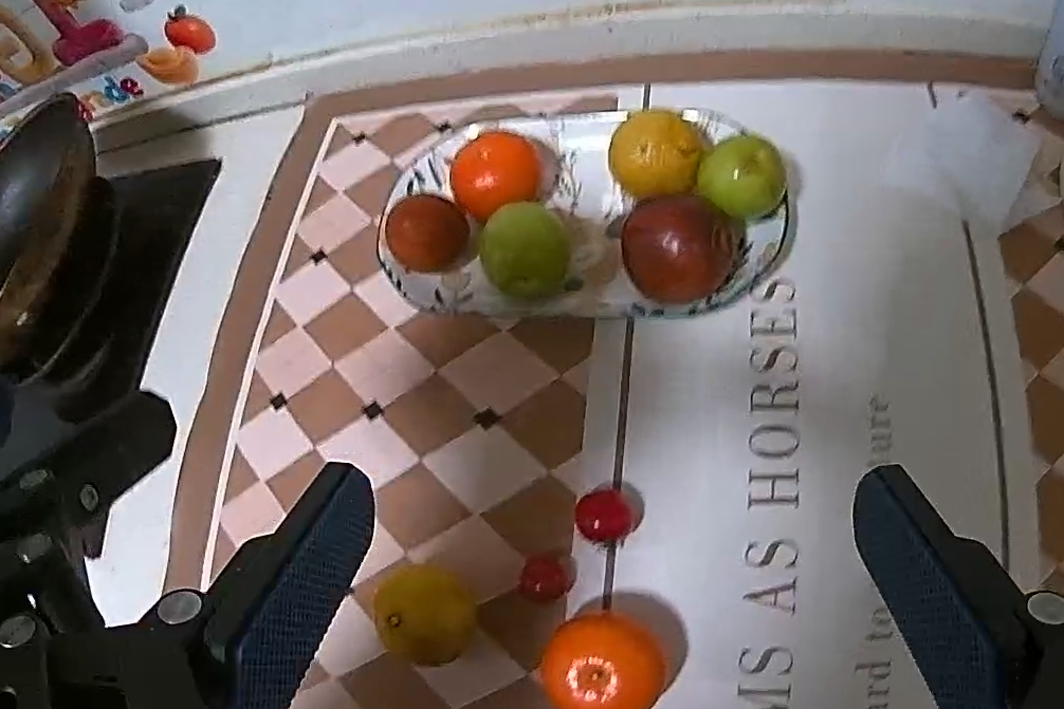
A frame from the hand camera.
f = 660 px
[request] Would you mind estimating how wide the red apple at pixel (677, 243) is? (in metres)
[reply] I'd estimate 0.07 m.
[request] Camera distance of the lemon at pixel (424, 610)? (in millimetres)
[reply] It's about 300 mm away.
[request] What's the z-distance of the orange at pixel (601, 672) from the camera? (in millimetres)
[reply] About 276 mm.
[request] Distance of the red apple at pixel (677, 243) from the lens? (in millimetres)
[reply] Somewhere near 355 mm.
